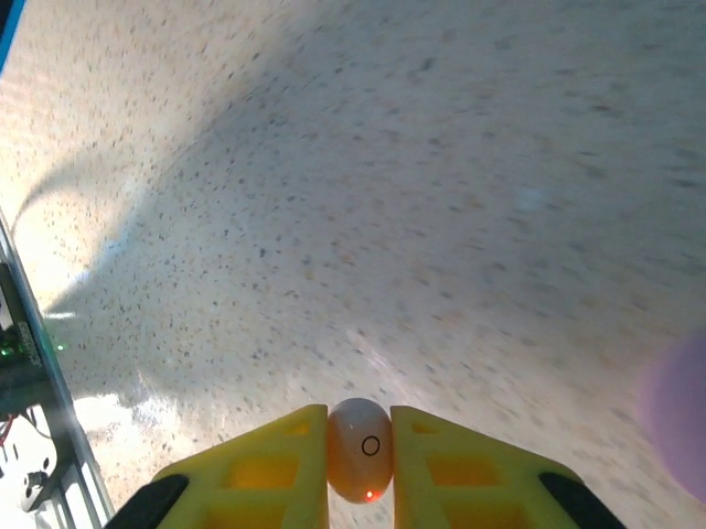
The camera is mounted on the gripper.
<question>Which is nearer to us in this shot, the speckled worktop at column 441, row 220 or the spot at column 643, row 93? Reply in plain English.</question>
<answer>Should be the spot at column 643, row 93.</answer>
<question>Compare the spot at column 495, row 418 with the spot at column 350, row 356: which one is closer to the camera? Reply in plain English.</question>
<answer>Should be the spot at column 495, row 418.</answer>
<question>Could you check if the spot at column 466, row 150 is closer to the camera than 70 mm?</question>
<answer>nope</answer>
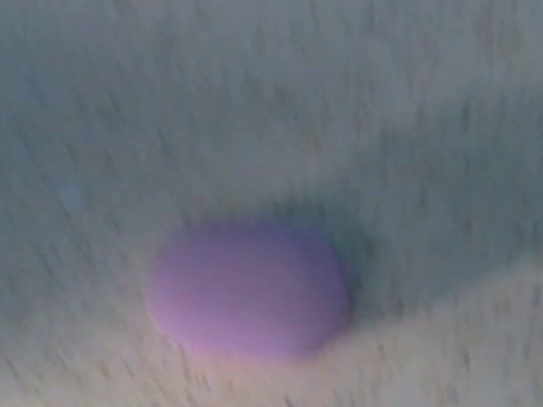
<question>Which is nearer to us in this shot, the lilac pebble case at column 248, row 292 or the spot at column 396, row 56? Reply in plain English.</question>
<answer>Should be the lilac pebble case at column 248, row 292.</answer>
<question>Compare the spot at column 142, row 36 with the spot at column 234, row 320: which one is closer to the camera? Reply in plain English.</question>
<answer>Should be the spot at column 234, row 320.</answer>
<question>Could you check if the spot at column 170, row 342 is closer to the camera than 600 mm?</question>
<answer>yep</answer>
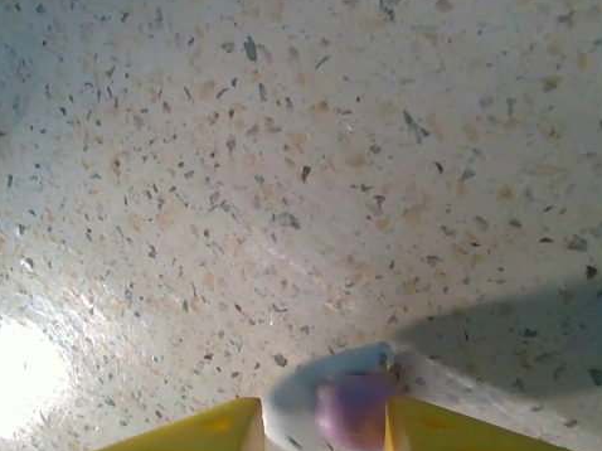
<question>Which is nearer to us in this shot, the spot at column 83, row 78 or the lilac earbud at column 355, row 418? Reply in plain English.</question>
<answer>Should be the lilac earbud at column 355, row 418.</answer>
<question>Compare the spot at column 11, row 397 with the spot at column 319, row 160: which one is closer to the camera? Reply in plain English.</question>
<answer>Should be the spot at column 319, row 160.</answer>
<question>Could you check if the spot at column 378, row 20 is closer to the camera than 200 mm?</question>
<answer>yep</answer>
